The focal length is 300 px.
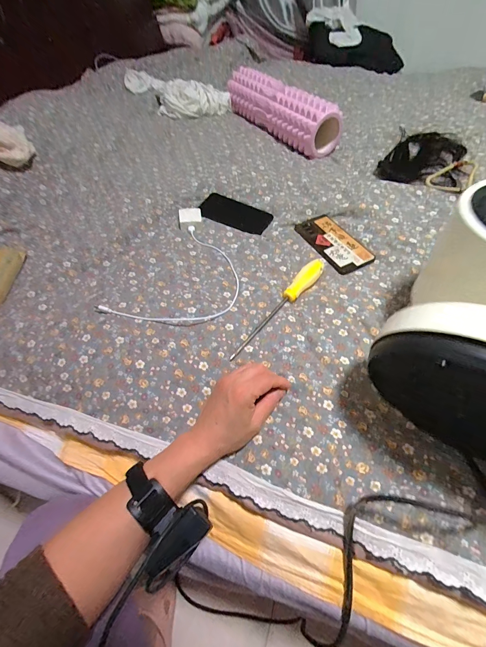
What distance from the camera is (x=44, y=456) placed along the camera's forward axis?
429mm

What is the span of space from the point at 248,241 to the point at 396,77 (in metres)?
1.14

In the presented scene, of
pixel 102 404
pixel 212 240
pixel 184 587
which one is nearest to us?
pixel 102 404

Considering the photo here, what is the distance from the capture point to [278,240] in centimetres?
58.1

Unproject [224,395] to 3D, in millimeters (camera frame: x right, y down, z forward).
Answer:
(-22, 83, 342)

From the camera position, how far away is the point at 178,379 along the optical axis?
0.40 metres

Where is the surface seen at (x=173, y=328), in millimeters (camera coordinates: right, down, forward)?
(-103, 7, 435)

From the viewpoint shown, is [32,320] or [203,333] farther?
[32,320]

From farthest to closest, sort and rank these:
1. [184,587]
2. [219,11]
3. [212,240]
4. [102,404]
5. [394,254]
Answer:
[219,11] > [184,587] > [212,240] > [394,254] > [102,404]

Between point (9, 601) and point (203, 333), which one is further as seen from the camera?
point (203, 333)

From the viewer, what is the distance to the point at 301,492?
32.8 cm

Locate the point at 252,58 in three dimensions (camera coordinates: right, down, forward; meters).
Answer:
(0.042, -1.207, 1.345)

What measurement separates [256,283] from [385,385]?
26.2 centimetres

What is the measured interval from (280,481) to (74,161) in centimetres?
80.4

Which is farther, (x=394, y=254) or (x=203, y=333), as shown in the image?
(x=394, y=254)

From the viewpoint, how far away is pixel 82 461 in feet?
1.32

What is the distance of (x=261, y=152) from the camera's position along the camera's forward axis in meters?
0.80

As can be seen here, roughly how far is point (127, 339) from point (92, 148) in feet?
1.93

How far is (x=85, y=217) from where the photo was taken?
64.9 centimetres

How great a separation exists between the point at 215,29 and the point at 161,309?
6.858ft

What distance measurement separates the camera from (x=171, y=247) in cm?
56.9

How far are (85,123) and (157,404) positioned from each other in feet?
2.61

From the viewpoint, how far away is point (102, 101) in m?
0.90
